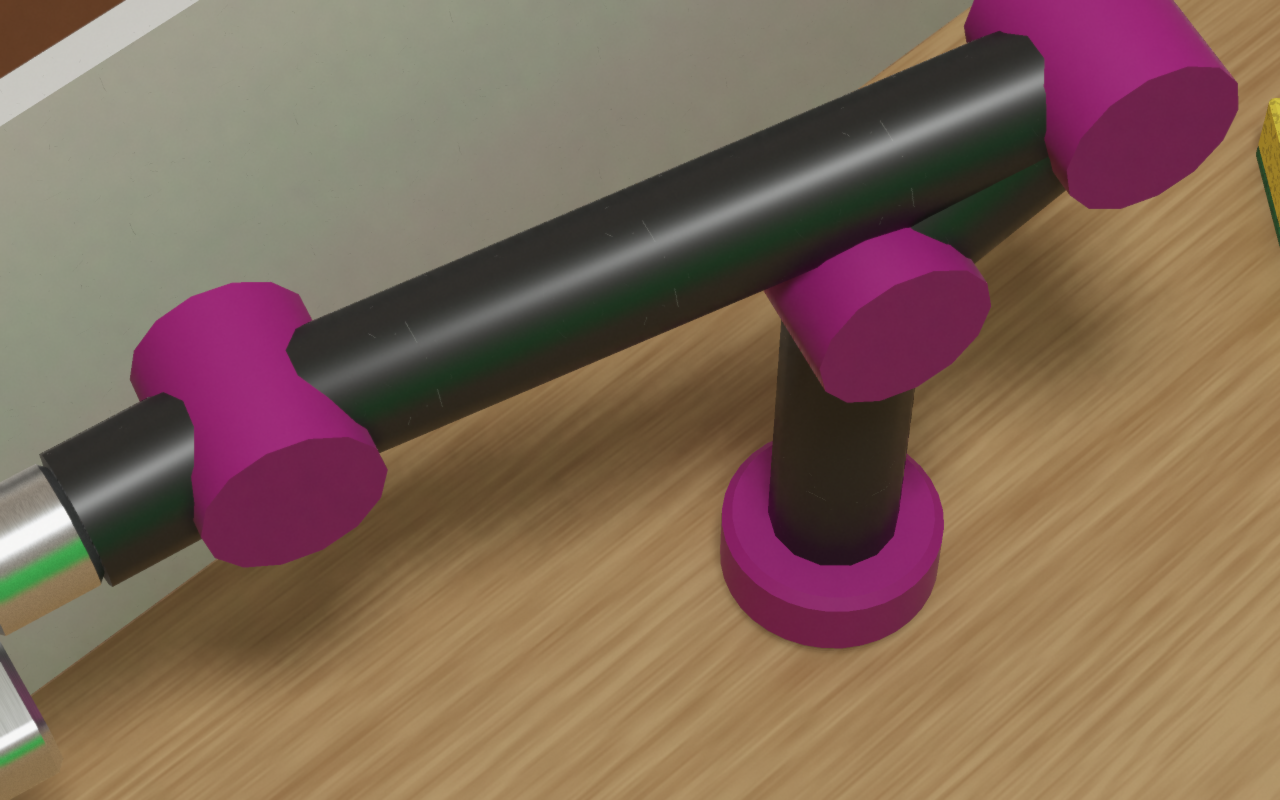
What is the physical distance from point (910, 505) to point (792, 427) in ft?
0.31

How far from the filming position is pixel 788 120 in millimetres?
1043

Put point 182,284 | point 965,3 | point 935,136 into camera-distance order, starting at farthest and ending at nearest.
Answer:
point 965,3
point 182,284
point 935,136

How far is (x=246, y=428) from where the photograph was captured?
39.78 inches

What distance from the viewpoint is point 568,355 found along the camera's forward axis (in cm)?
103.6

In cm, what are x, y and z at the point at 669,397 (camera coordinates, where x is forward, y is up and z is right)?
(128.2, 0.1, 1.2)

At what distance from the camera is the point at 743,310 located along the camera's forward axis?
1.31 m

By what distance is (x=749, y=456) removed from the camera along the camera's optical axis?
4.024 ft

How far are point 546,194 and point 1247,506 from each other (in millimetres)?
420

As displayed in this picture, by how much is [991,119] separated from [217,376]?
275mm

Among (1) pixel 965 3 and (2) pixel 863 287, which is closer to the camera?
(2) pixel 863 287

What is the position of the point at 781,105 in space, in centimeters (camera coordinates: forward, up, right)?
(163.1, 15.8, 7.6)

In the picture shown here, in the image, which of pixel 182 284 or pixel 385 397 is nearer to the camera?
pixel 385 397

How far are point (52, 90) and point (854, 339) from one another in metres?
0.35

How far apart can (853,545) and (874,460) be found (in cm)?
5.4

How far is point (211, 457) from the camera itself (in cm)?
101.3

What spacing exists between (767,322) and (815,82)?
36.6 centimetres

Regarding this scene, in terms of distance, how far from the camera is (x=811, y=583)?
1.19 meters

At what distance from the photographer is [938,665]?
1205mm

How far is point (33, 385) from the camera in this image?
130.0 cm

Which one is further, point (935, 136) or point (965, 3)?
point (965, 3)

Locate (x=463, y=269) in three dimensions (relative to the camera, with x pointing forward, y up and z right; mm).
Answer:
(1036, 44, -60)

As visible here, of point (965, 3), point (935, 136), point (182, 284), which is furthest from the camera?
point (965, 3)
